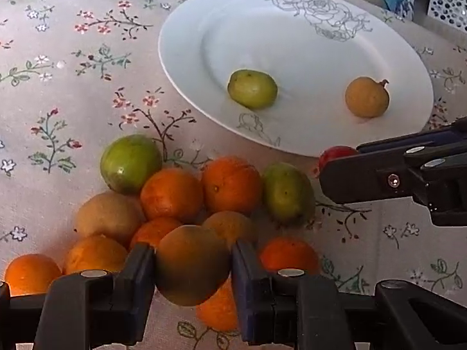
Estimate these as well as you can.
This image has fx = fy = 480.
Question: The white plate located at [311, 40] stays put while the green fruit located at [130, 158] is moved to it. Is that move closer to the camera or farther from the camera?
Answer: farther

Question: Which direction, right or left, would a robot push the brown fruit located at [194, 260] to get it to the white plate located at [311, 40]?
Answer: right

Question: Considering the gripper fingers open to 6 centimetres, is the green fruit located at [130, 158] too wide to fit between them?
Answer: no

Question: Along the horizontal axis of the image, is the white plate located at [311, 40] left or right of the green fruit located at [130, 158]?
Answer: right

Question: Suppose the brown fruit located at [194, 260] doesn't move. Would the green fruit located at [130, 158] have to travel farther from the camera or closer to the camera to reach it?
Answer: closer

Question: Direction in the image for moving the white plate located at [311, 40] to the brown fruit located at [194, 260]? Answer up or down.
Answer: down

